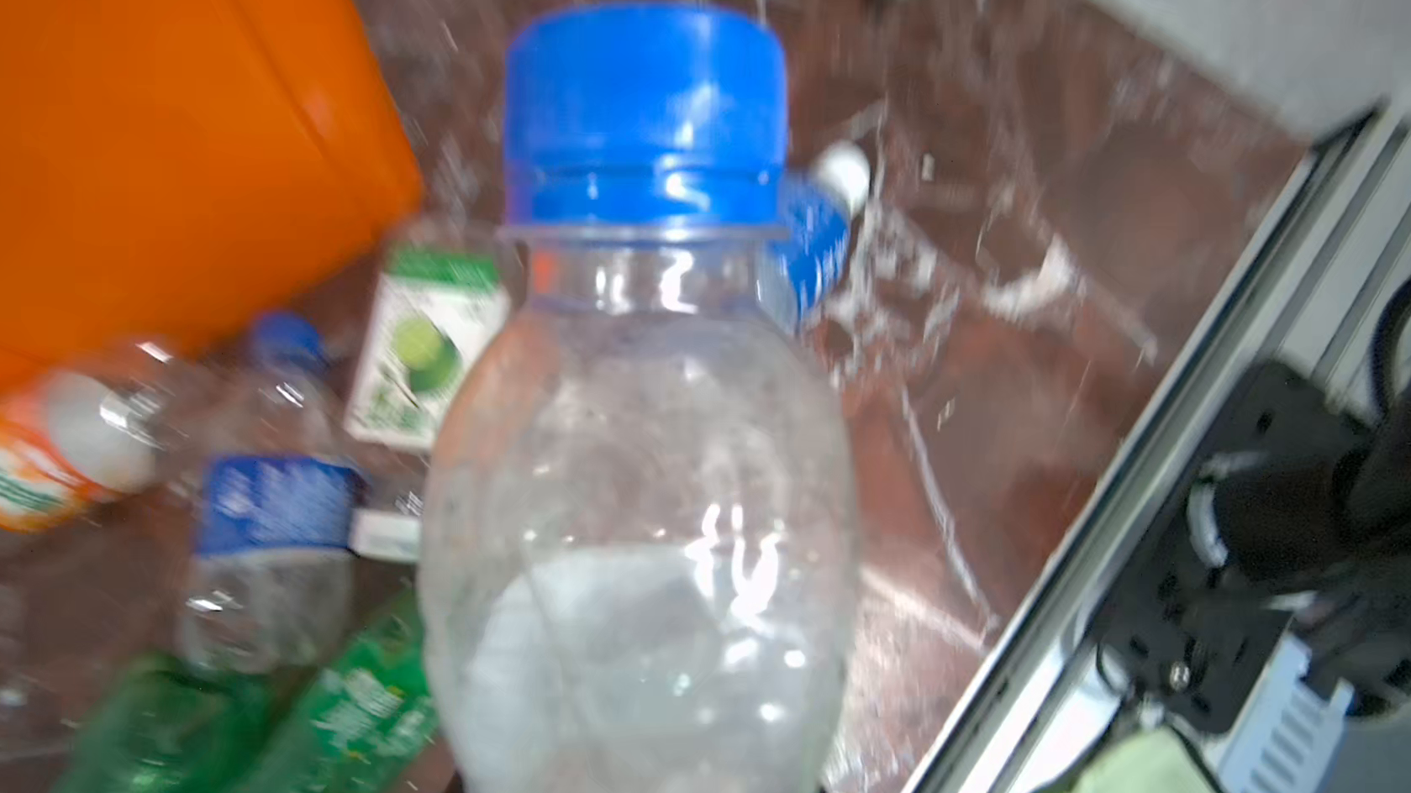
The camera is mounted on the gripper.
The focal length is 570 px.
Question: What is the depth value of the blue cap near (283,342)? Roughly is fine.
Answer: Roughly 28 cm from the viewpoint.

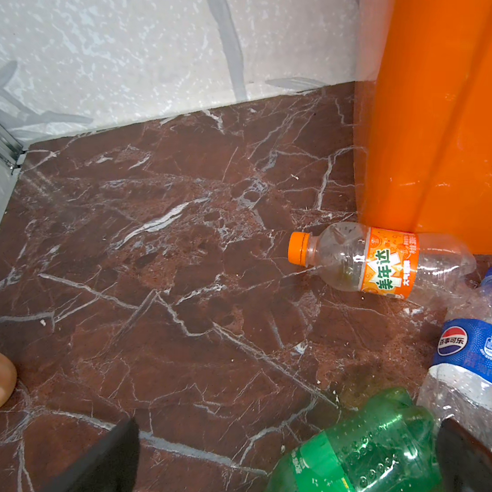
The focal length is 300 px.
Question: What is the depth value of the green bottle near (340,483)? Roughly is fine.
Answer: Roughly 18 cm from the viewpoint.

